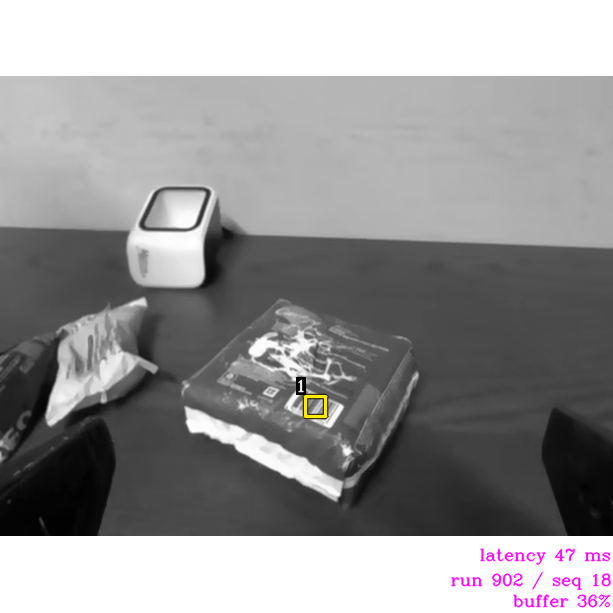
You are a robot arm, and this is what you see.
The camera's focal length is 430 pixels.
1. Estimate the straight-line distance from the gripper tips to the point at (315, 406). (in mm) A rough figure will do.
I estimate 161 millimetres.
